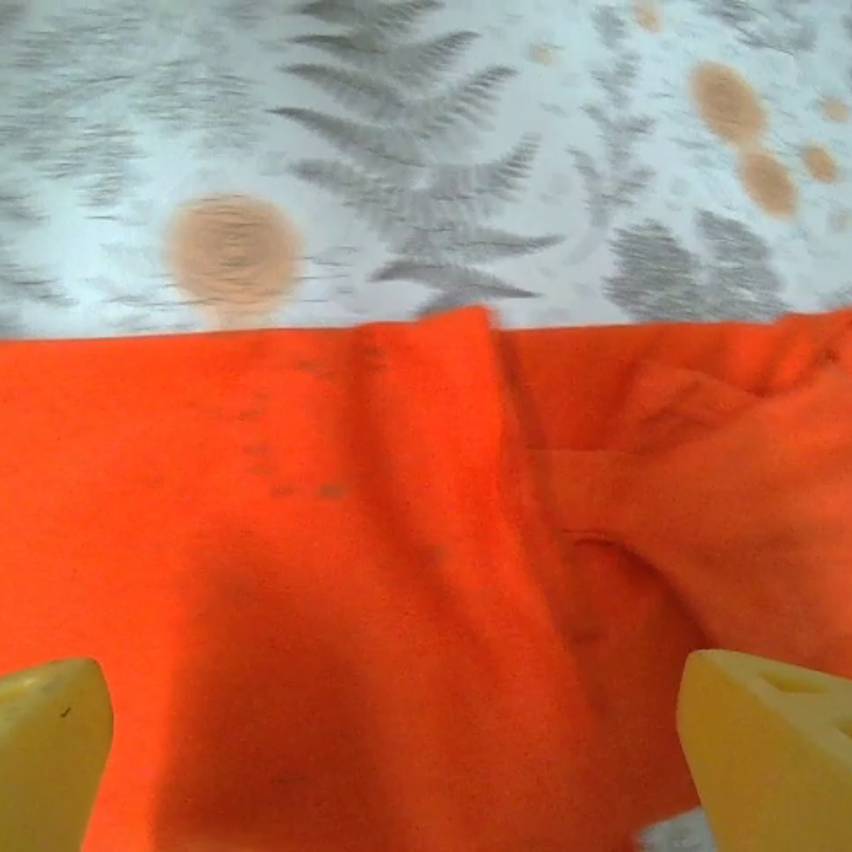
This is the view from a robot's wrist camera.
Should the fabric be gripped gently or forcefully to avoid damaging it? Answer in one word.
Gently
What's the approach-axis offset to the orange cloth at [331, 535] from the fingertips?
8.1 cm.
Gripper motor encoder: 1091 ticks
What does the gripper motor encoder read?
The gripper motor encoder reads 1091 ticks.
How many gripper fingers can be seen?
Two gripper fingers.
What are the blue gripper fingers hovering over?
The fingers are yellow, and they're over cloth.
